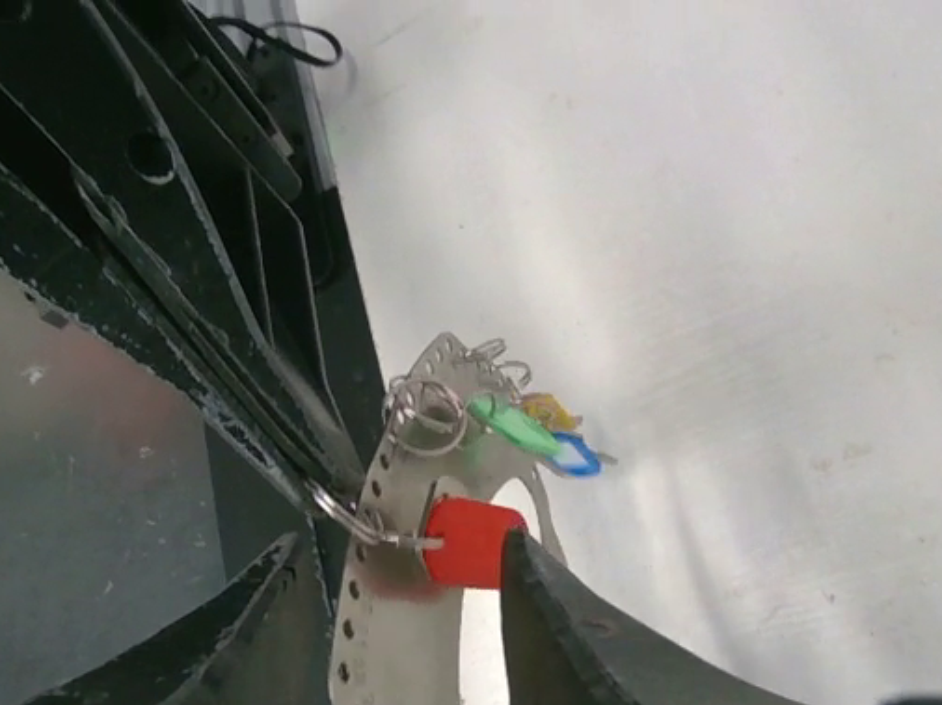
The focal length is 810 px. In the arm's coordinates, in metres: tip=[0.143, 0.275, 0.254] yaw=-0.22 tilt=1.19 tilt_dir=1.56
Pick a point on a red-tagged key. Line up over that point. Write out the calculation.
Red-tagged key: at (468, 521)
Spot straight below the gripper: (660, 617)
Error right in the image ≈ -0.006 m
Error up in the image ≈ 0.012 m
Image right, in the arm's axes = (cos(yaw), sin(yaw)) = (cos(-0.22), sin(-0.22)) = (0.976, -0.218)
Image up, in the arm's axes = (-sin(yaw), cos(yaw)) = (0.218, 0.976)
Move = error right × image right + error up × image up = -0.006 × (0.976, -0.218) + 0.012 × (0.218, 0.976) = (-0.003, 0.013) m
New position = tip + move = (0.143, 0.275) + (-0.003, 0.013) = (0.140, 0.288) m
Length of the move = √((-0.003)² + 0.013²) = 0.013 m
Already lined up (within 0.02 m)? 0.013 < 0.02, so yes
